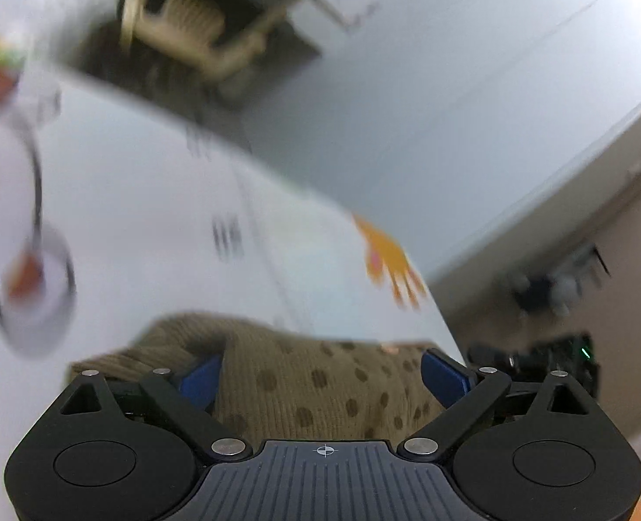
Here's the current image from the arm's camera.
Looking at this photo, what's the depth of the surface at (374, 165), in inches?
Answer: Close to 42.1 in.
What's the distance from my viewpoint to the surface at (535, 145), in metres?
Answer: Estimated at 0.698 m.
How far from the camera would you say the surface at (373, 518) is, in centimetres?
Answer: 4.0 cm.
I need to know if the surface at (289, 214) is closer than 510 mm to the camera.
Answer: yep
